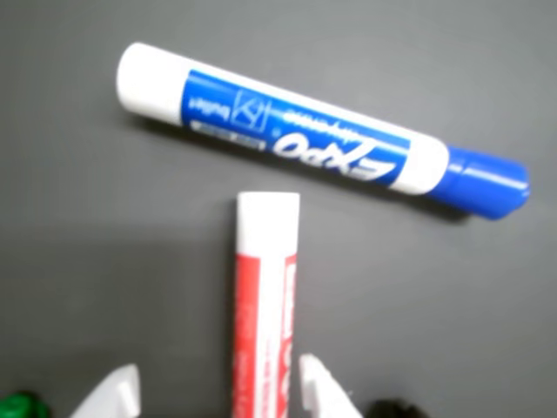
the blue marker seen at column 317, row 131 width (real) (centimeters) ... 2
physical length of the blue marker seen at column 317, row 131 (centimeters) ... 12
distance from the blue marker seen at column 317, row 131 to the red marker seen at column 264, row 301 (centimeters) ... 5
